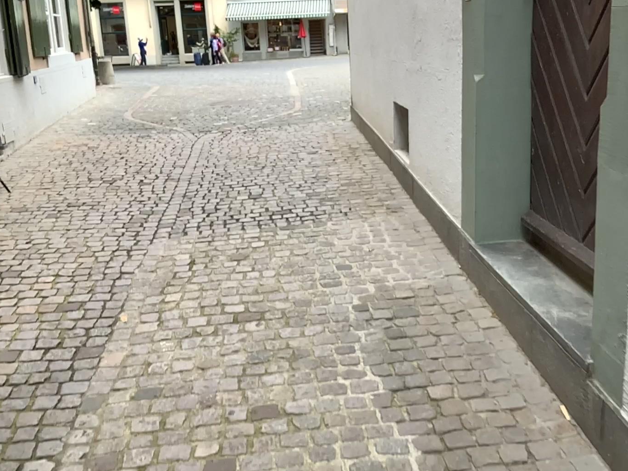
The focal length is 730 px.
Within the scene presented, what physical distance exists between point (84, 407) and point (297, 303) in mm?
1086

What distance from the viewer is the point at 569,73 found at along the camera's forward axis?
2.88 m

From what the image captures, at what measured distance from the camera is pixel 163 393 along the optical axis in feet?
9.03

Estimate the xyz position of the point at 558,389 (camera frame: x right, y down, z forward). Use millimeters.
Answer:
(831, 523, 2486)

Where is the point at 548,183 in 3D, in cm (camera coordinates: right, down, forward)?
(104, -23, 322)

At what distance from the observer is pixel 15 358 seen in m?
3.11

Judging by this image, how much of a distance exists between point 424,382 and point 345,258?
1.36 metres

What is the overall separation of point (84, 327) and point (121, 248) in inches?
42.8

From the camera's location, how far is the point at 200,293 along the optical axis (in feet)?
11.9

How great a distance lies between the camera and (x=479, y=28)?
3271 mm

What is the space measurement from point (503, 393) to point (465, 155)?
4.19 feet

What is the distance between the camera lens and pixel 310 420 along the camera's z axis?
2.50m

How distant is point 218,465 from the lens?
2.30m

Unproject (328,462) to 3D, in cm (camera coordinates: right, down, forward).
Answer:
(4, 70, 228)

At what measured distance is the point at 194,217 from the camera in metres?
4.90

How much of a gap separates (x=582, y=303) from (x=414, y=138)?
7.85 feet

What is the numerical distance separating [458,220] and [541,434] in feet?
4.90

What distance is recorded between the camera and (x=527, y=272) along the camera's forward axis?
119 inches
